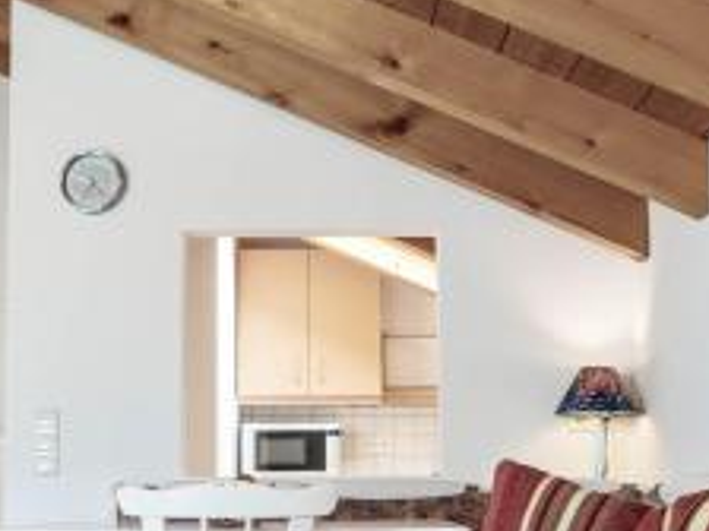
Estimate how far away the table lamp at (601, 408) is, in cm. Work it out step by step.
Edge pixels: (591, 365), (601, 482)
Physical size ≈ 38.5 cm
Size in the image = √((601 - 591)² + (482 - 365)²) = 117 px
Focal length ≈ 1250 px
Distance from the camera = focal length × physical size / size in the image = 1250 × 38.5 / 117 = 411.3 cm
